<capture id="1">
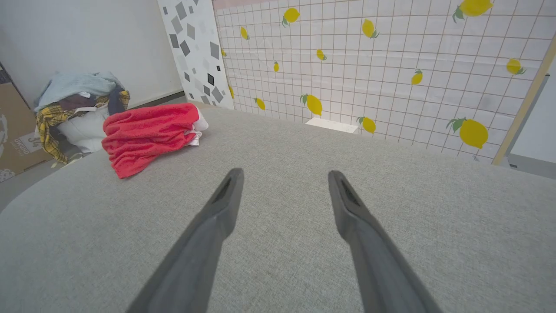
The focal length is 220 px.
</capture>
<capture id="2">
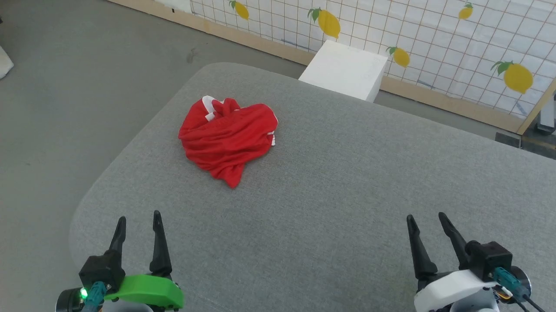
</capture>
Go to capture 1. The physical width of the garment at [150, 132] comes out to 8.4 cm.
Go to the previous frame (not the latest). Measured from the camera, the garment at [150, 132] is 34.4 cm away.
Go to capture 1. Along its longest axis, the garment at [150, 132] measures 16.6 cm.
